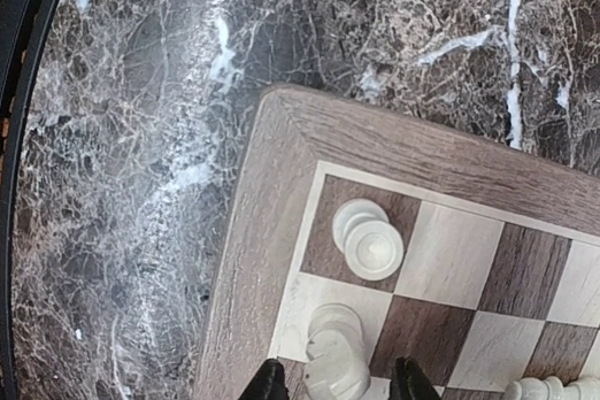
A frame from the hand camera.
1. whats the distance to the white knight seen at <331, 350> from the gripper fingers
0.3 inches.
